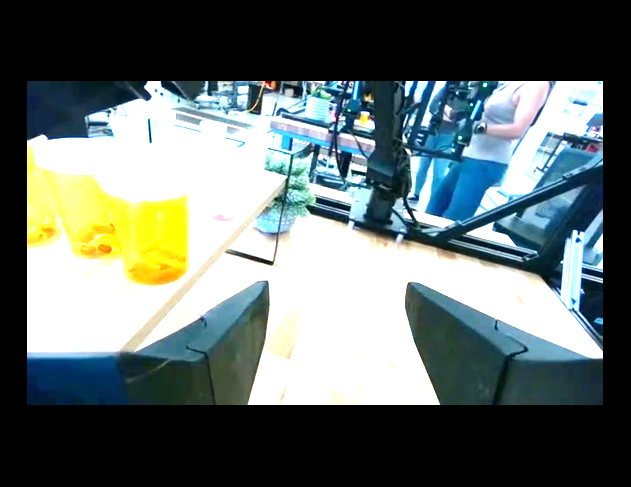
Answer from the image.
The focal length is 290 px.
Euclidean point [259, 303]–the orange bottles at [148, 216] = 0.10 meters
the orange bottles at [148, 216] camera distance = 0.16 meters
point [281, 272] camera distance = 0.46 meters
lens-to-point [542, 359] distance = 0.06 meters
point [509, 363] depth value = 0.06 meters
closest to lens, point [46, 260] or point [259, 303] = point [259, 303]
